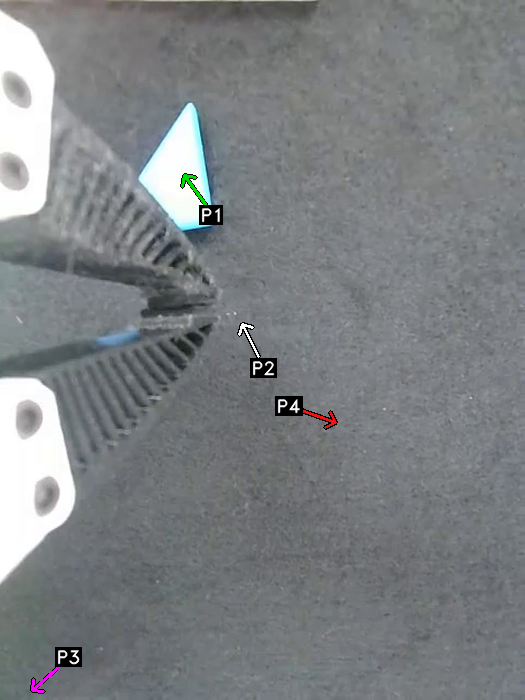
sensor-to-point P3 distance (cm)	17.8
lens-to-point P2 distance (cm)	16.2
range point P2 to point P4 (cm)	4.5
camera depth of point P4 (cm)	16.5
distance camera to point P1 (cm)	15.0
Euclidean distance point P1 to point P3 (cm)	18.8
